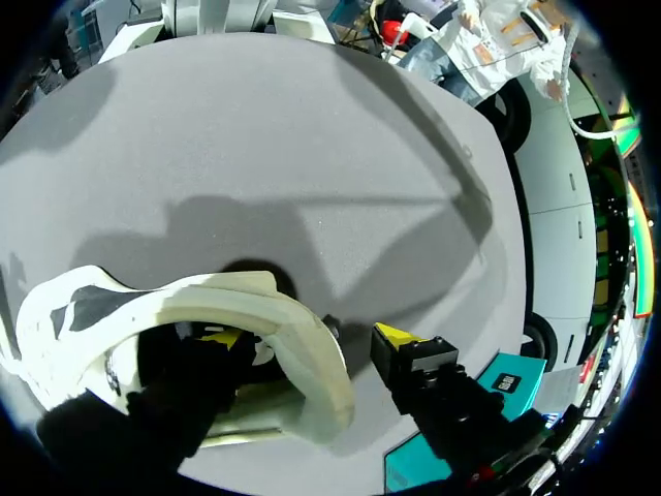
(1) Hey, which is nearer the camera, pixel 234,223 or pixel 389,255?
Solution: pixel 234,223
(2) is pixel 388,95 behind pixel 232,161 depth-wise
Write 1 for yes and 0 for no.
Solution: 1
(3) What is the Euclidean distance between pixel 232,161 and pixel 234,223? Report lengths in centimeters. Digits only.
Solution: 5.4
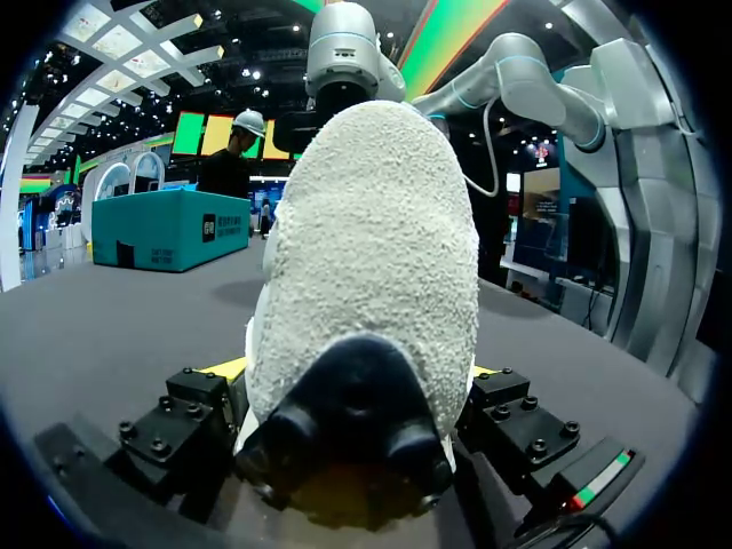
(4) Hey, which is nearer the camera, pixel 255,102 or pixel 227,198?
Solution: pixel 227,198
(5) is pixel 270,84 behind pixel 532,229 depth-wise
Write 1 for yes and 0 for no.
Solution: 1
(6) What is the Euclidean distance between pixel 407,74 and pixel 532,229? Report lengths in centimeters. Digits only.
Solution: 338.4
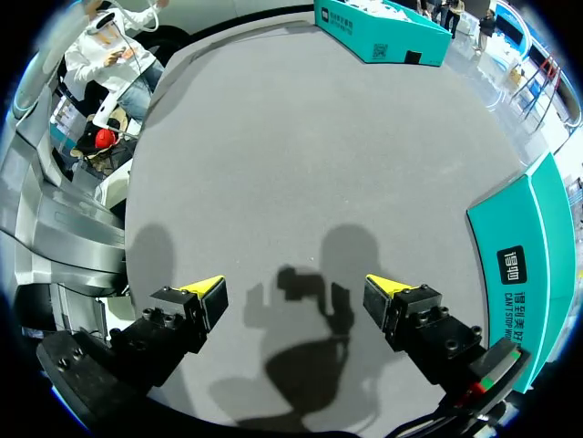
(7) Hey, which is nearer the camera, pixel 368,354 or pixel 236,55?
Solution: pixel 368,354
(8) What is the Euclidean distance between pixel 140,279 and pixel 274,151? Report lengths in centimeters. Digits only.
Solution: 32.9
